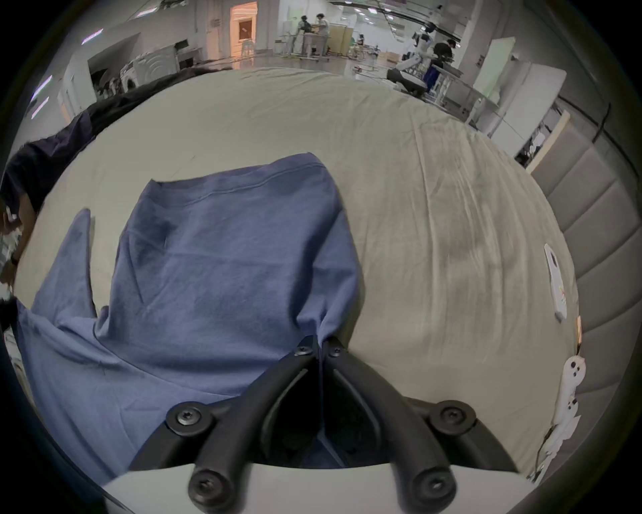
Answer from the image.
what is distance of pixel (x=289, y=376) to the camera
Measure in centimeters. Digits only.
6.8
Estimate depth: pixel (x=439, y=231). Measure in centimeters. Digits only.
15.2
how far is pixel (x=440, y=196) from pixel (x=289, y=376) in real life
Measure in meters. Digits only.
0.214
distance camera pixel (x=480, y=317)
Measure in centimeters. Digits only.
12.0
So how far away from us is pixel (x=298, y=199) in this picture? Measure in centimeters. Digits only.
13.8
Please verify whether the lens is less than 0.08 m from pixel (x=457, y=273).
no
